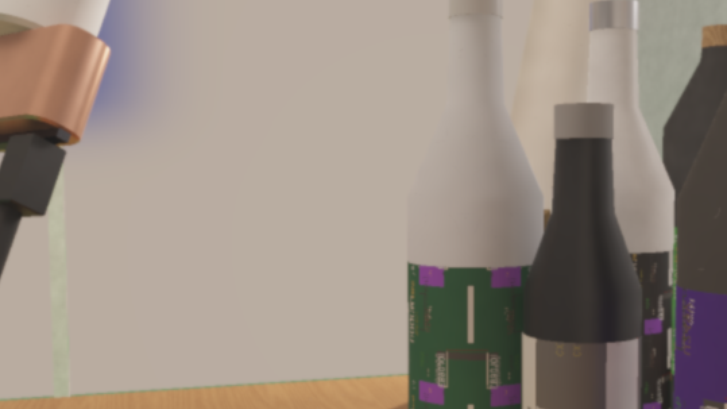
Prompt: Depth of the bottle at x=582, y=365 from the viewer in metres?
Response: Approximately 0.46 metres.

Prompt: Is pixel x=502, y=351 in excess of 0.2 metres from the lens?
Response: yes

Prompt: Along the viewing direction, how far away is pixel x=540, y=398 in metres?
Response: Looks like 0.47 metres.

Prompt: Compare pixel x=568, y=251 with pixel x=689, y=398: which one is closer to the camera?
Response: That would be pixel x=689, y=398.

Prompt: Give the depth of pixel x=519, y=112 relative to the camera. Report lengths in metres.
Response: It's about 0.76 metres away.

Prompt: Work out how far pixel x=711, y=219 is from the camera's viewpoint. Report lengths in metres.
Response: 0.36 metres from the camera.

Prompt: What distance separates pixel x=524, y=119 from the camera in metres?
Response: It's roughly 0.76 metres from the lens.

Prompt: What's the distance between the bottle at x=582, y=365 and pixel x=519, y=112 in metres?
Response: Close to 0.34 metres.

